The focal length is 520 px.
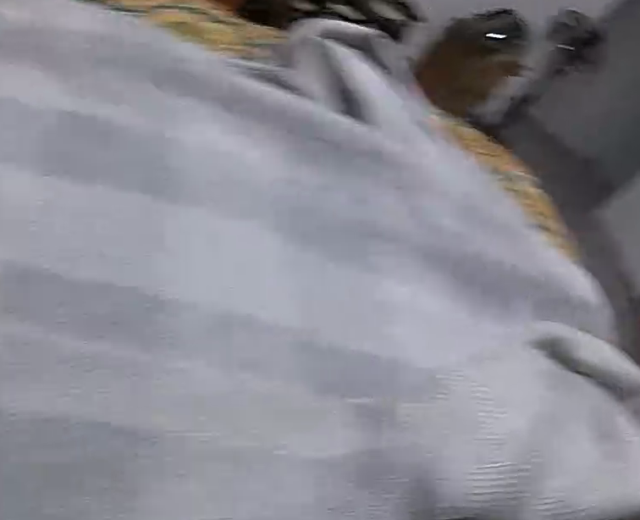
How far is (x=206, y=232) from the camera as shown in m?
0.208

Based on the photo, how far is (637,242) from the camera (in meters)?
3.178

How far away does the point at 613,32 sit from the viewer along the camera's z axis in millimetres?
2662

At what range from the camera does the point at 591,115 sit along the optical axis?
3.145 meters

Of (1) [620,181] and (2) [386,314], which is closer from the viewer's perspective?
(2) [386,314]

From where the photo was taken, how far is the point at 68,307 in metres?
0.162

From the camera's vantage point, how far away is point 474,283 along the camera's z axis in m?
0.264

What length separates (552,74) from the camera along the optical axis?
2.824 m

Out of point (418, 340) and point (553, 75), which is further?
point (553, 75)

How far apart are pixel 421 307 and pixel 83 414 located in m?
0.151

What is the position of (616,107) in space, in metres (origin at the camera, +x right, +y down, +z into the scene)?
(1.975, -1.167, 3.081)

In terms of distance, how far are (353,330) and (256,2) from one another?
2055mm

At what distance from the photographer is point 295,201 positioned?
24.1 centimetres

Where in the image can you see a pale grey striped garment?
(63, 267)

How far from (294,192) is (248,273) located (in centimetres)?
5.6

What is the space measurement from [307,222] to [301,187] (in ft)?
0.067

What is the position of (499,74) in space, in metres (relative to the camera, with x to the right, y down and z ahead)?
(0.953, -1.053, 2.623)
